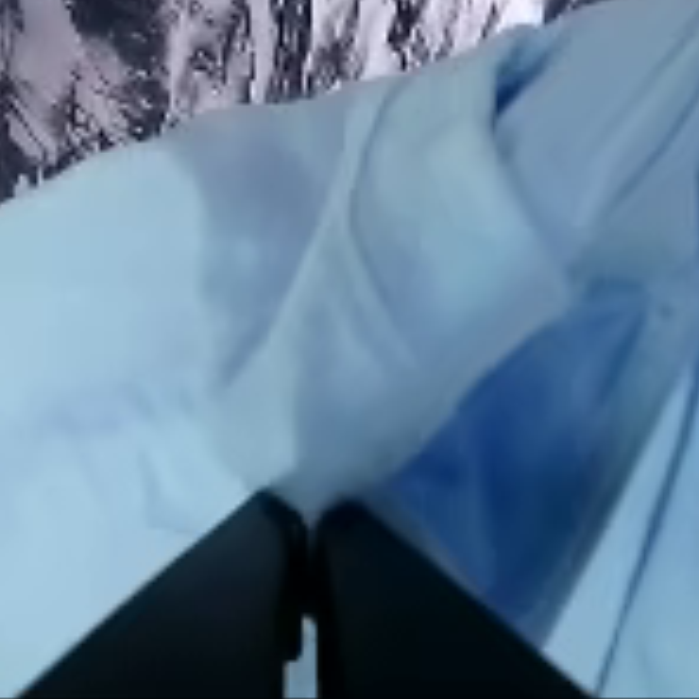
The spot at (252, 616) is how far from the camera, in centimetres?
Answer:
About 11.7 cm.
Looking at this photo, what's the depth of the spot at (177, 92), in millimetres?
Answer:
I'd say 336 mm.
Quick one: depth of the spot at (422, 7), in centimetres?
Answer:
Close to 27.6 cm.
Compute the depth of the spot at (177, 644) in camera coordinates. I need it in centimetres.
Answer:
10.6 cm.
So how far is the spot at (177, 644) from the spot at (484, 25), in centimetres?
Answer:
I'd say 20.1 cm.
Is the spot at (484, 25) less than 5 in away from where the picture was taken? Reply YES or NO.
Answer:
NO.
